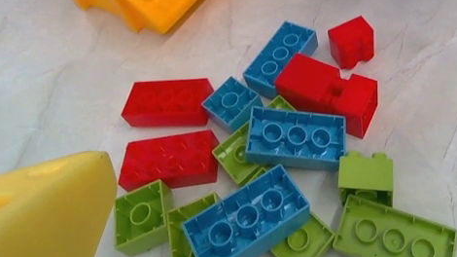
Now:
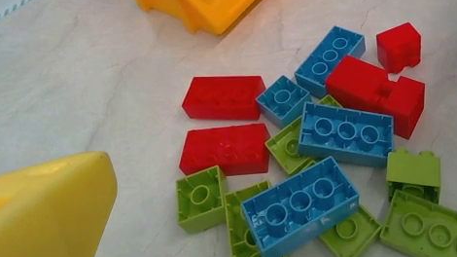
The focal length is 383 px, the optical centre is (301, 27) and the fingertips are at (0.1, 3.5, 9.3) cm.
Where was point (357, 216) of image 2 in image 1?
[309, 225]
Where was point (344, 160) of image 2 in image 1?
[295, 165]
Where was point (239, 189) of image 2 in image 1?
[183, 204]
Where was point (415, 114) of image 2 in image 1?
[368, 112]
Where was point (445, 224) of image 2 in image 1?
[399, 227]
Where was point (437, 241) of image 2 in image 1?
[390, 247]
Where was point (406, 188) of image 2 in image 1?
[359, 193]
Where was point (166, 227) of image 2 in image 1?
[102, 252]
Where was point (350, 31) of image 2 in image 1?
[301, 27]
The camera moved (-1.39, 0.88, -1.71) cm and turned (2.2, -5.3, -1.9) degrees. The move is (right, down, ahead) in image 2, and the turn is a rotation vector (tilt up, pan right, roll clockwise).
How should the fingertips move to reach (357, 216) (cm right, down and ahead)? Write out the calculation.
Same point in image 1: (309, 225)
Lens distortion: small
Without the rotation = (309, 225) rotated by (-2.2, 5.3, 1.9) degrees = (338, 246)
Shift in y = 246 - 216 = 30 px
Pixels from centre = 246 - 27 = 219 px
Depth = (focal length * move down - pixels from centre * move ahead) / shift = (383 * 0.88 - 219 * (-1.71)) / 30 = (337.04 - (-374.49)) / 30 = 711.53 / 30 = 23.7 cm
Right of the camera = (x - centre x) * depth / focal length = (357 - 301) * 23.7 / 383 = 3.5 cm
Down from the camera = (y - centre y) * depth / focal length = (216 - 27) * 23.7 / 383 = 11.7 cm
From the fingertips = (right, down, depth) - fingertips = (3.5, 11.7, 23.7) - (0.1, 3.5, 9.3) = (3.4, 8.2, 14.4) cm
Would closing now pinch that exact spot? no
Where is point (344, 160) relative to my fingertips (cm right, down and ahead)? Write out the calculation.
Same point in image 1: (295, 165)
Lens distortion: small
Without the rotation = (295, 165) rotated by (-2.2, 5.3, 1.9) degrees = (326, 183)
Shift in y = 183 - 160 = 23 px
Pixels from centre = 183 - 27 = 156 px
Depth = (focal length * move down - pixels from centre * move ahead) / shift = (383 * 0.88 - 156 * (-1.71)) / 23 = (337.04 - (-266.76)) / 23 = 603.8 / 23 = 26.3 cm
Right of the camera = (x - centre x) * depth / focal length = (344 - 301) * 26.3 / 383 = 3.0 cm
Down from the camera = (y - centre y) * depth / focal length = (160 - 27) * 26.3 / 383 = 9.1 cm
From the fingertips = (right, down, depth) - fingertips = (3.0, 9.1, 26.3) - (0.1, 3.5, 9.3) = (2.9, 5.6, 17.0) cm
Would closing now pinch that exact spot? no
